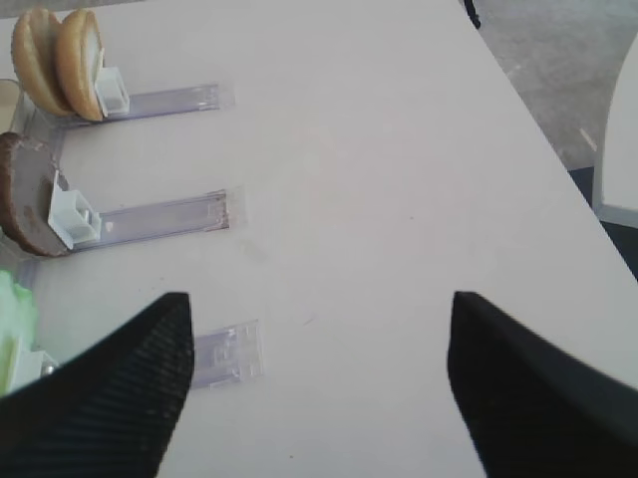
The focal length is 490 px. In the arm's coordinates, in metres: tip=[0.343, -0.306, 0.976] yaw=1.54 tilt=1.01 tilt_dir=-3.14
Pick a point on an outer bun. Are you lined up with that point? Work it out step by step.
Outer bun: pixel (78, 45)
Going straight down, the gripper lands at: (336, 472)
Offset right in the picture ~ -0.206 m
Offset up in the picture ~ 0.309 m
Picture right, in the arm's axes = (cos(yaw), sin(yaw)) = (cos(1.54), sin(1.54)) = (0.031, 1.000)
Picture up, in the arm's axes = (-sin(yaw), cos(yaw)) = (-1.000, 0.031)
Move = offset right * picture right + offset up * picture up = -0.206 * (0.031, 1.000) + 0.309 * (-1.000, 0.031) = (-0.315, -0.196) m
New position = tip + move = (0.343, -0.306) + (-0.315, -0.196) = (0.028, -0.502) m
Distance to move = sqrt((-0.315)**2 + (-0.196)**2) = 0.371 m
Lined up (within 0.02 m)? 0.371 >= 0.02, so no
